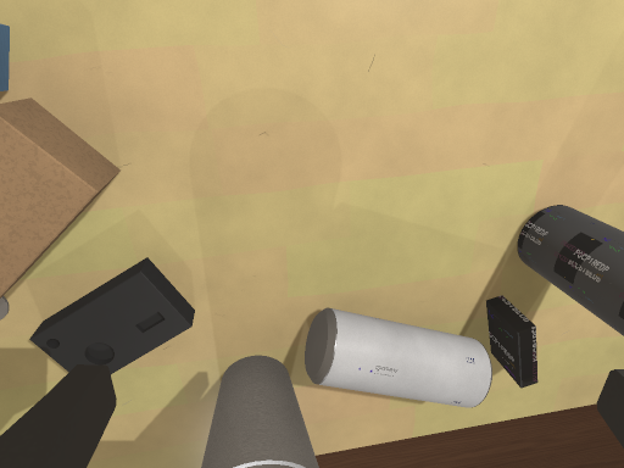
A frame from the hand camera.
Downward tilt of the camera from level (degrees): 65°
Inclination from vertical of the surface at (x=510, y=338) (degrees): 0°
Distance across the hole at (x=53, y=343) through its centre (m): 0.008 m
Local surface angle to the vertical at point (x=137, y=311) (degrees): 90°
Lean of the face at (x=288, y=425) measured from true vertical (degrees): 7°
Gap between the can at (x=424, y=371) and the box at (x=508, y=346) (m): 0.018 m
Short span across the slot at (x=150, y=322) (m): 0.008 m
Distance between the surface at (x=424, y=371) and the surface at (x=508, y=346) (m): 0.081 m
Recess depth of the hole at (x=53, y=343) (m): 0.007 m
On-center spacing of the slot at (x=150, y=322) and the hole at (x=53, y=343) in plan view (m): 0.062 m
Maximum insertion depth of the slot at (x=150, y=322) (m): 0.004 m
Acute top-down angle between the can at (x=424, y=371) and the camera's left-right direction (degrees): 19°
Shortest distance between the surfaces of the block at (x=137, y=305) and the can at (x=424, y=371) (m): 0.085 m
